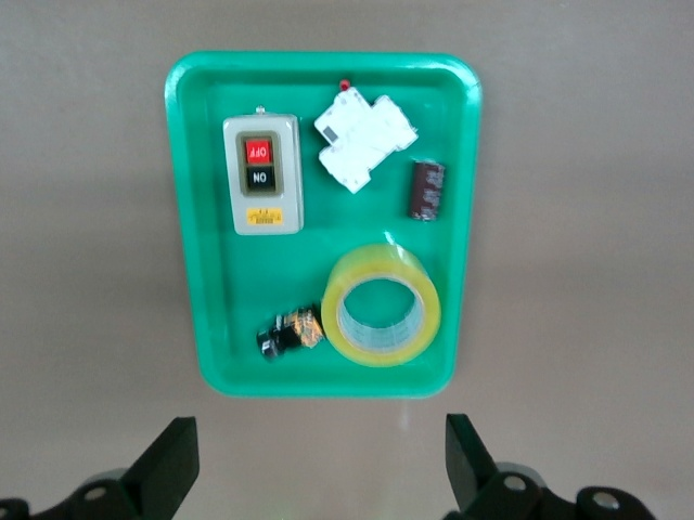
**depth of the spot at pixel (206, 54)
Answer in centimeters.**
34.2 cm

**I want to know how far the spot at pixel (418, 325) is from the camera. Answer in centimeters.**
40.4 cm

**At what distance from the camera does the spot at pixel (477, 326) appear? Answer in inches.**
17.9 in

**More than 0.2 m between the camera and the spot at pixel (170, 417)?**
Yes

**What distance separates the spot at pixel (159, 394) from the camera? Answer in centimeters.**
48.2 cm

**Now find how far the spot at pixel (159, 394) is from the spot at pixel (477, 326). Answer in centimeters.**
36.8 cm

